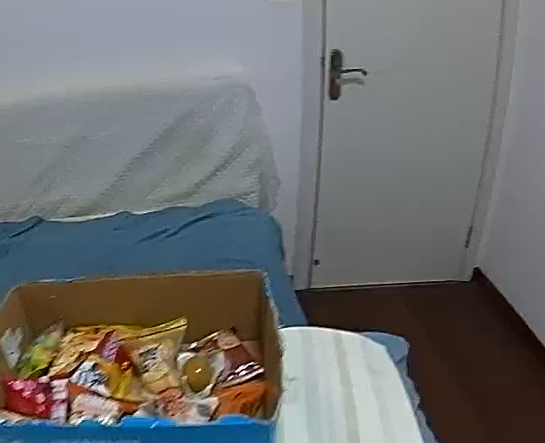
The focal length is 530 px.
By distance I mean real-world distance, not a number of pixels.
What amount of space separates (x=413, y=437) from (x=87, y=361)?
392 millimetres

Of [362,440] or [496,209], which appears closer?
[362,440]

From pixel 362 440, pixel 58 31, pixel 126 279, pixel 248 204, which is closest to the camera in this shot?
pixel 362 440

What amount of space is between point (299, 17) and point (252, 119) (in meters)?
0.424

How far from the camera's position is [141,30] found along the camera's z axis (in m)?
1.719

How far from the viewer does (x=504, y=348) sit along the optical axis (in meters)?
2.069

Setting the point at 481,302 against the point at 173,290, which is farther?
the point at 481,302

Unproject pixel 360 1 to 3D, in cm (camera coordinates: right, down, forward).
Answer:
(35.2, -83.0, 183.4)

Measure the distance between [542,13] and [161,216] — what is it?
1725 mm

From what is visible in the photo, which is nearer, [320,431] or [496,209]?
[320,431]

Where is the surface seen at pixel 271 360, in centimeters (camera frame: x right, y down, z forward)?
(0.0, 15.4, 57.1)

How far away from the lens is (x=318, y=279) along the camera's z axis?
234.0 cm

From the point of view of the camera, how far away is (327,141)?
2065 millimetres

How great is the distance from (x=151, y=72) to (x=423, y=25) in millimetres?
1052

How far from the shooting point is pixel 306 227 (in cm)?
221.2

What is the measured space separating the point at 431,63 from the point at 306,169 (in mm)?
688

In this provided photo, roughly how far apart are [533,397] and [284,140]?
1376 mm

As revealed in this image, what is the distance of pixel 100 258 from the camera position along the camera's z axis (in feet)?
5.051

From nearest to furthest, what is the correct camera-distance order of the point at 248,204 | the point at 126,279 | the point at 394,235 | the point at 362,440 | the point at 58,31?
the point at 362,440, the point at 126,279, the point at 58,31, the point at 248,204, the point at 394,235

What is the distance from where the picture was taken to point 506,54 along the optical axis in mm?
2039

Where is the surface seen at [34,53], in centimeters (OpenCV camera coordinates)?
(-78.7, -62.9, 165.1)

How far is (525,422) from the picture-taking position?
168.3cm

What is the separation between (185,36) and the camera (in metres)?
1.763
